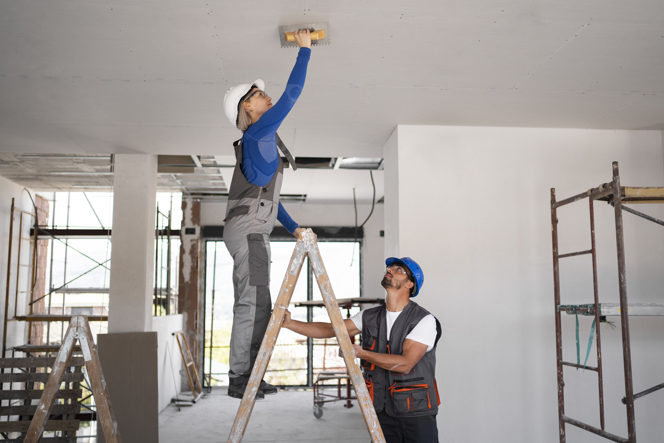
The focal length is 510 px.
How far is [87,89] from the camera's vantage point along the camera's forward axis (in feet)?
11.6

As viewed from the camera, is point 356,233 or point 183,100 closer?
point 183,100

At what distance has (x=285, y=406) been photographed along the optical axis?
285 inches

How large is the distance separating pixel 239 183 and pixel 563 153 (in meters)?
3.31

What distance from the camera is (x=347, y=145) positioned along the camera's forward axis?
4898mm

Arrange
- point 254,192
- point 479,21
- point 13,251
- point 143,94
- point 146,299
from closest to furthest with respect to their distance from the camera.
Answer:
point 254,192
point 479,21
point 143,94
point 146,299
point 13,251

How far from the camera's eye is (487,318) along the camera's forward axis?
4.16 meters

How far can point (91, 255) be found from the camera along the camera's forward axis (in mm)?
10336

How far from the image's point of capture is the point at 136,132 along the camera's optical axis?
14.5 feet

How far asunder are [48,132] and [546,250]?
4394 millimetres

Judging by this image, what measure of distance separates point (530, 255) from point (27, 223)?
6.96 meters

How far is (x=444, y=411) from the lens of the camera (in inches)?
158

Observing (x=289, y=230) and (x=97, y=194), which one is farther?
(x=97, y=194)

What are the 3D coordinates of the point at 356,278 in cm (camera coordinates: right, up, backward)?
(43, -101, -900)

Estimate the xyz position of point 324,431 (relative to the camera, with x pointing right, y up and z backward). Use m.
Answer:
(-0.09, -2.41, -5.84)

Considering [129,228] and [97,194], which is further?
[97,194]

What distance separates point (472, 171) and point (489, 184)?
0.18 meters

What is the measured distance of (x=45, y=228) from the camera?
7.91 metres

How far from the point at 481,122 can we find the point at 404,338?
92.5 inches

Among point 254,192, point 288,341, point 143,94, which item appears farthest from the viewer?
point 288,341

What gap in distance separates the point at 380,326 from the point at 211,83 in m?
2.00

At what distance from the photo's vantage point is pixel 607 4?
2561mm

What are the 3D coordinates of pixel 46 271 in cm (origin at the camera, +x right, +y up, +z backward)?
(-469, -81, -833)
